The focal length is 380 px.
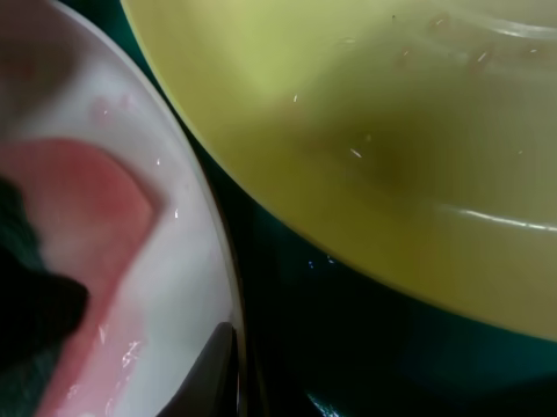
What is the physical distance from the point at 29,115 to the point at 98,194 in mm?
38

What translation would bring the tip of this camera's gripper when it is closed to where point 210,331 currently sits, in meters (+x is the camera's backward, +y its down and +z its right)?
(-0.009, 0.000, -0.009)

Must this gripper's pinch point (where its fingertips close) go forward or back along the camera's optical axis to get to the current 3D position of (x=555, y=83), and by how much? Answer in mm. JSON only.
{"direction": "back", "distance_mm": 20}

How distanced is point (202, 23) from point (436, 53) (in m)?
0.05

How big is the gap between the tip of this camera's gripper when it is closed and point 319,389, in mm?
23

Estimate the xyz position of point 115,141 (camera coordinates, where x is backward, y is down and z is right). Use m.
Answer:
(-0.109, -0.020, -0.049)

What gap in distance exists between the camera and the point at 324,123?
0.288 ft

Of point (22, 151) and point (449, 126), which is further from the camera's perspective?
point (22, 151)

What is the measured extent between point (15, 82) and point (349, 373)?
0.445 feet

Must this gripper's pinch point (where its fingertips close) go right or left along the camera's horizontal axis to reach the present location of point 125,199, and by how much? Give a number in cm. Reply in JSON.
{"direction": "left", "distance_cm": 3.6}

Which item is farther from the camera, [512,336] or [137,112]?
[137,112]

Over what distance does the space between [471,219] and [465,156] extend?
0.043 ft

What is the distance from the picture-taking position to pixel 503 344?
0.279 ft

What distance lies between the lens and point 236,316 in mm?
100

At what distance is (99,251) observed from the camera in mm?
112

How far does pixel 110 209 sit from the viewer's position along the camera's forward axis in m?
0.11

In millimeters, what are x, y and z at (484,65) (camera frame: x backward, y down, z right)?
(-76, -28, 39)

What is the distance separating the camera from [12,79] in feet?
0.38

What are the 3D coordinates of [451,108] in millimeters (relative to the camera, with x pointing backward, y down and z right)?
(-79, -20, 35)

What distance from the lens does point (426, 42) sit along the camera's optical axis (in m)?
0.08

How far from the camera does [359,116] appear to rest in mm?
85

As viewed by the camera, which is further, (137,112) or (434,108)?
(137,112)

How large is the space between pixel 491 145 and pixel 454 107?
0.01 metres

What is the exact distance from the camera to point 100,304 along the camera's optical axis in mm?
111

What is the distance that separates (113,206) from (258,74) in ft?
0.20
